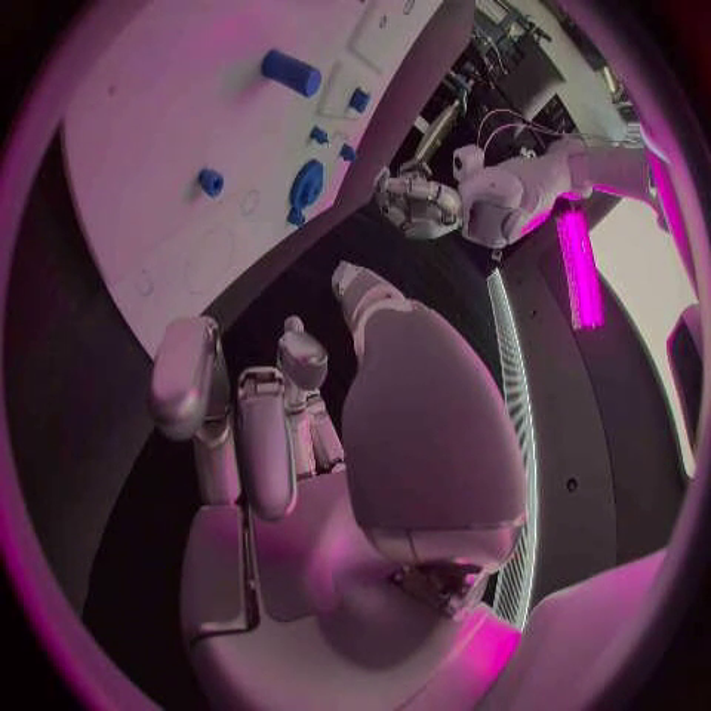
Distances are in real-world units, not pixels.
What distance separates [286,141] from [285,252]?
8.60 inches

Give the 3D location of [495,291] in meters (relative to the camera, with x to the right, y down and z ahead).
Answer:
(1.897, -0.669, 2.146)

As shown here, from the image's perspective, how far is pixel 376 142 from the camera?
36.7 centimetres

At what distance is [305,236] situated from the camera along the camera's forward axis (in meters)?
0.404

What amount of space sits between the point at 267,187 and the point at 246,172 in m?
0.045

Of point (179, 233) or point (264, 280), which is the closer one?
point (179, 233)

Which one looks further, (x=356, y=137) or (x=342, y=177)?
(x=342, y=177)

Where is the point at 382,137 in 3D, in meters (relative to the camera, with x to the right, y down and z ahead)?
(0.081, -0.420, 0.368)

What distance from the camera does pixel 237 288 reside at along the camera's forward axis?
272 millimetres

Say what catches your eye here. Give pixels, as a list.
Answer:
- glowing magenta strip light (576, 267)

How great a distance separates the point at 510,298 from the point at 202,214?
2.809 metres

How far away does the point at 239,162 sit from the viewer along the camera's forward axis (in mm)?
120

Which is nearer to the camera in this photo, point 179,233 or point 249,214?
point 179,233

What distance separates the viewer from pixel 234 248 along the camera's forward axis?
0.634 ft

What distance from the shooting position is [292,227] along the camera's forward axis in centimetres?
30.1

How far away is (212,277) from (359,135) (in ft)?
0.999

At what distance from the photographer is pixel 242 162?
0.404 ft

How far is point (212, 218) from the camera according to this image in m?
0.133
